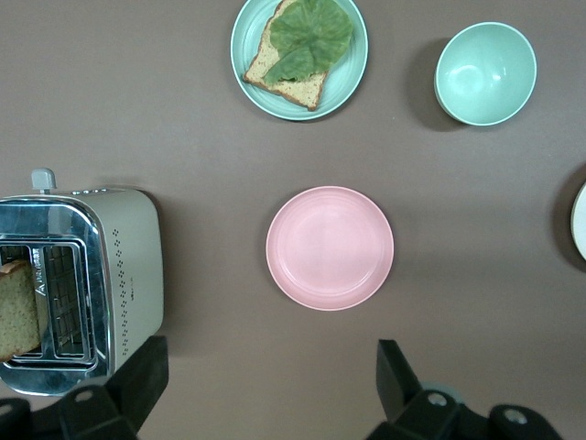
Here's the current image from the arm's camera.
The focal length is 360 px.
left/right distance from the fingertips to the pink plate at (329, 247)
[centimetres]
6.3 centimetres to the right.
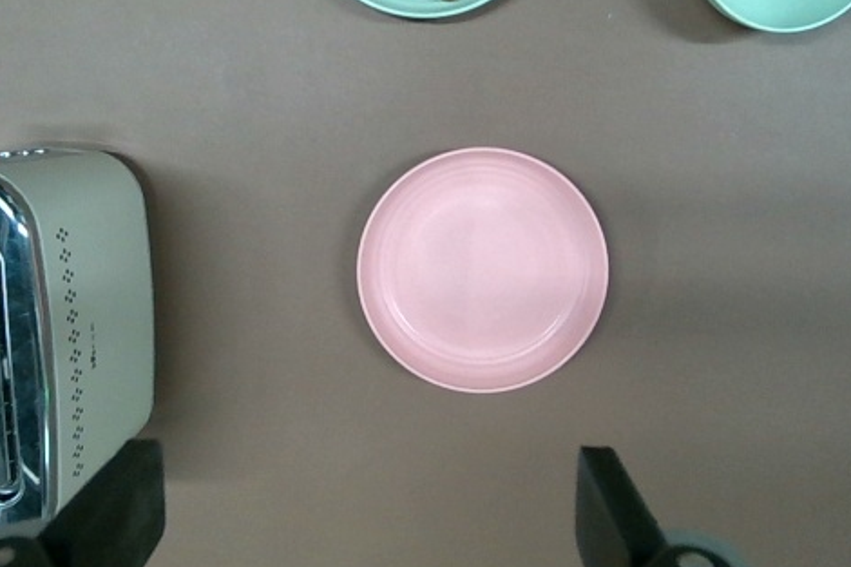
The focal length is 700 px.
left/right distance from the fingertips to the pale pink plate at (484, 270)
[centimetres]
6.5 centimetres to the right.
